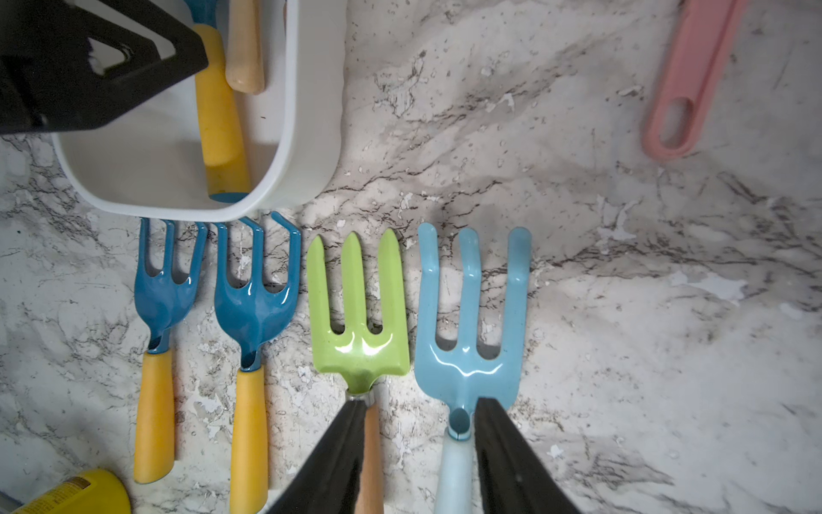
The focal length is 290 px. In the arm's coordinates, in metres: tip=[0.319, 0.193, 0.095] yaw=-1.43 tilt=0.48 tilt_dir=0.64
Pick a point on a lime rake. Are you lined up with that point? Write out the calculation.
Lime rake: at (360, 320)
Going straight down, the gripper lands at: (449, 333)
Gap right in the image: about -0.058 m
Gap up in the image: about 0.006 m
Image right, in the arm's axes = (cos(yaw), sin(yaw)) = (cos(-1.43), sin(-1.43)) = (0.140, -0.990)
Image up, in the arm's axes = (-sin(yaw), cos(yaw)) = (0.990, 0.140)
Move = gap right * image right + gap up * image up = -0.058 * (0.140, -0.990) + 0.006 * (0.990, 0.140) = (-0.002, 0.058) m
New position = tip + move = (0.319, 0.193) + (-0.002, 0.058) = (0.317, 0.251) m
Distance to move = sqrt((-0.002)^2 + 0.058^2) = 0.058 m
Lined up (within 0.02 m)? 0.058 >= 0.02, so no
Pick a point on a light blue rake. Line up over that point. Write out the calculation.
Light blue rake: at (472, 339)
Going straight down, the gripper lands at: (449, 333)
Gap right in the image: about 0.014 m
Gap up in the image: about 0.000 m
Image right, in the arm's axes = (cos(yaw), sin(yaw)) = (cos(-1.43), sin(-1.43)) = (0.140, -0.990)
Image up, in the arm's axes = (-sin(yaw), cos(yaw)) = (0.990, 0.140)
Move = gap right * image right + gap up * image up = 0.014 * (0.140, -0.990) + 0.000 * (0.990, 0.140) = (0.002, -0.014) m
New position = tip + move = (0.319, 0.193) + (0.002, -0.014) = (0.321, 0.179) m
Distance to move = sqrt(0.002^2 + (-0.014)^2) = 0.014 m
Lined up to begin with (within 0.02 m)? 0.014 < 0.02, so yes
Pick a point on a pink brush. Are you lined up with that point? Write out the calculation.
Pink brush: at (686, 88)
Going straight down, the gripper lands at: (449, 333)
Gap right in the image: about 0.115 m
Gap up in the image: about 0.126 m
Image right, in the arm's axes = (cos(yaw), sin(yaw)) = (cos(-1.43), sin(-1.43)) = (0.140, -0.990)
Image up, in the arm's axes = (-sin(yaw), cos(yaw)) = (0.990, 0.140)
Move = gap right * image right + gap up * image up = 0.115 * (0.140, -0.990) + 0.126 * (0.990, 0.140) = (0.141, -0.096) m
New position = tip + move = (0.319, 0.193) + (0.141, -0.096) = (0.460, 0.097) m
Distance to move = sqrt(0.141^2 + (-0.096)^2) = 0.171 m
Lined up (within 0.02 m)? 0.171 >= 0.02, so no
